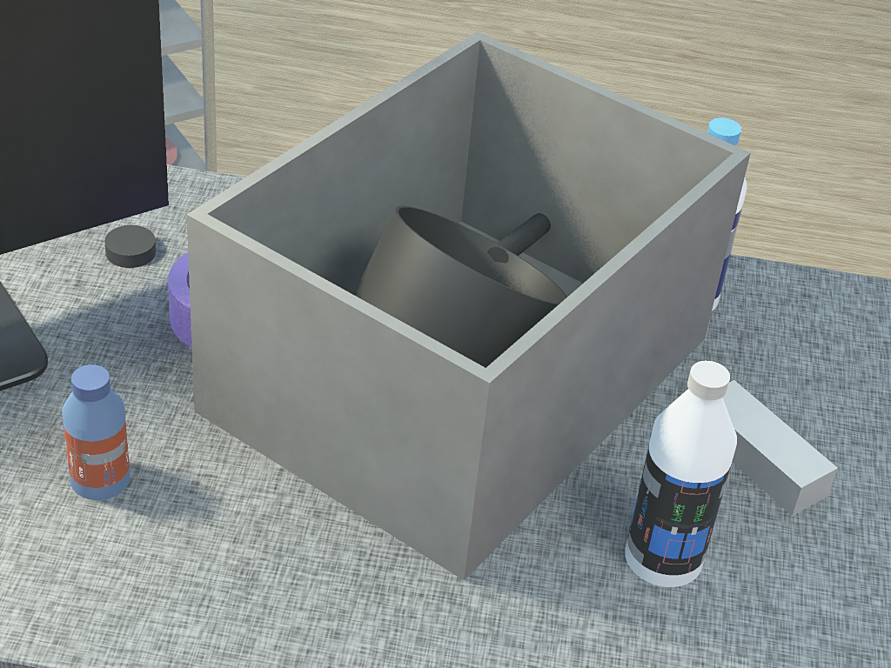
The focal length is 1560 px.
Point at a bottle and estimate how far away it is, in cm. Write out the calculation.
Location: (96, 436)
Opposite edges: (64, 435), (126, 429)
Apparent size = √((126 − 64)² + (435 − 429)²) = 62 px
Physical size ≈ 4.9 cm
Distance from the camera = focal length × physical size ÷ apparent size = 1560 × 4.9 ÷ 62 = 123.3 cm
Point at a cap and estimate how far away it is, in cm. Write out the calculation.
Location: (130, 246)
Opposite edges: (105, 246), (155, 246)
Apparent size = 155 − 105 = 50 px
Physical size ≈ 4.8 cm
Distance from the camera = focal length × physical size ÷ apparent size = 1560 × 4.8 ÷ 50 = 149.8 cm
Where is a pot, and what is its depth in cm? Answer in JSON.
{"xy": [455, 288], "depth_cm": 127.8}
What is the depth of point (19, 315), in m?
1.464
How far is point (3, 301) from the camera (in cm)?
147.7
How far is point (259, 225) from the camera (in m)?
1.329
